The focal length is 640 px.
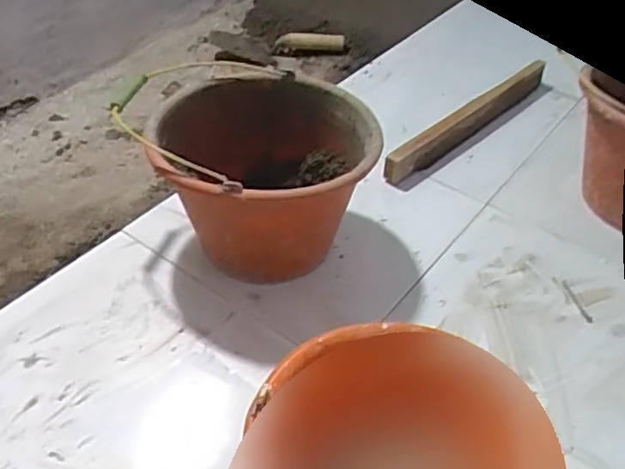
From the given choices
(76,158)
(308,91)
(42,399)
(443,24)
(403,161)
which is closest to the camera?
(42,399)

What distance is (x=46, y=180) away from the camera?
3.672 feet

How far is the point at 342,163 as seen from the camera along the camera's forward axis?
92.1 centimetres

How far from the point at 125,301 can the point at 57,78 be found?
66.5 centimetres

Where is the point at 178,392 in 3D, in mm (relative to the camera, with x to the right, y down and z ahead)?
(-158, 186, 753)

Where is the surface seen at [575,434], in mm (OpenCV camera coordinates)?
(300, 227, 731)

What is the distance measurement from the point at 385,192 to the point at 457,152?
16.2 centimetres

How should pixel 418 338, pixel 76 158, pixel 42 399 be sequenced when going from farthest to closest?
pixel 76 158
pixel 42 399
pixel 418 338

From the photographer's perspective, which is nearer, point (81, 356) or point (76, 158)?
point (81, 356)

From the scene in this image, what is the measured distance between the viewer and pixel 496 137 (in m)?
1.19

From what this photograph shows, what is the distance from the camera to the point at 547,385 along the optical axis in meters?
0.78

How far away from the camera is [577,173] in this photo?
1.07 meters

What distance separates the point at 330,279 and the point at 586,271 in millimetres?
370

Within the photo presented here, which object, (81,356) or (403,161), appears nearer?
(81,356)

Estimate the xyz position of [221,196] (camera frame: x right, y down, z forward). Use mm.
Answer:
(-104, -43, 730)

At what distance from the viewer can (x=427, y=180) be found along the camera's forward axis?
1.08 m

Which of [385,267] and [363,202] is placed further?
[363,202]

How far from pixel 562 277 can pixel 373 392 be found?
18.35 inches

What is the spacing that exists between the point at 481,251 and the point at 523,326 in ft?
0.47

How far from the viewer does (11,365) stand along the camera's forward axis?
78.0 centimetres

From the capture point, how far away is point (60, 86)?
1.34 meters

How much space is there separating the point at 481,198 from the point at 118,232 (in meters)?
0.59

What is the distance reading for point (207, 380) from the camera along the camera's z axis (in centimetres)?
76.8
